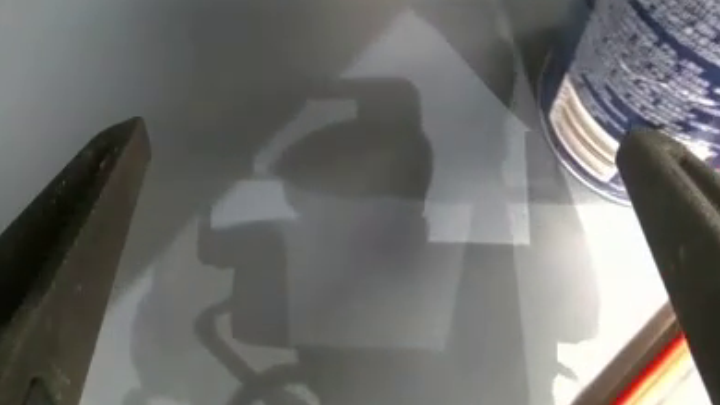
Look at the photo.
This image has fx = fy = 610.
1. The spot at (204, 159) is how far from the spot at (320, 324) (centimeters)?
Approximately 6.6 centimeters.
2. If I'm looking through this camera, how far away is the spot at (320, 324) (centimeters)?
Approximately 18.3 centimeters.
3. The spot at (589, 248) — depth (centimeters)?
Approximately 17.4 centimeters.
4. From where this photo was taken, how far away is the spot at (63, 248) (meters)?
Approximately 0.086 meters.
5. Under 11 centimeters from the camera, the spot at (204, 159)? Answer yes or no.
No.
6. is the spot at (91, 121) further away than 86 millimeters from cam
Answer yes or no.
Yes.
